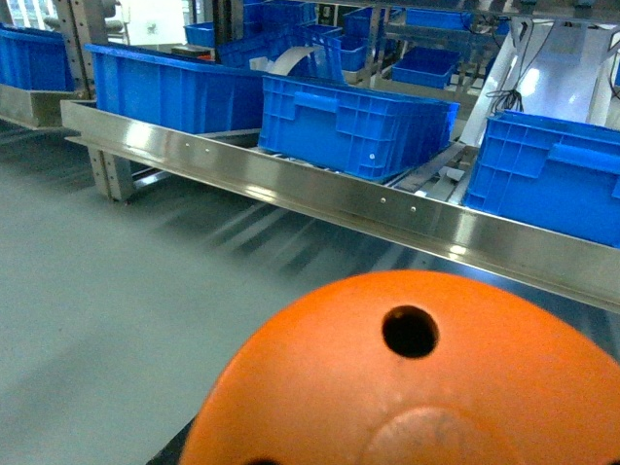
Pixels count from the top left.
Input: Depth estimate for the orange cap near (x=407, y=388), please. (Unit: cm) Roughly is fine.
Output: 6 cm.
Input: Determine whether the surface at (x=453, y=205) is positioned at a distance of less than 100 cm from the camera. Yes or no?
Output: Yes.
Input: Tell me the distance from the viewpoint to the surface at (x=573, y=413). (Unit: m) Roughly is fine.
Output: 0.06 m.
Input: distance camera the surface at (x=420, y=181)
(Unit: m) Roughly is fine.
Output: 0.79 m.
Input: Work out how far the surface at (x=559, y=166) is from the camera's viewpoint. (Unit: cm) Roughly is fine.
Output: 63 cm.
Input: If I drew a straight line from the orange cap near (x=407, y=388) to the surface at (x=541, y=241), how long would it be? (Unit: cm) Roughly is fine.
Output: 67 cm.
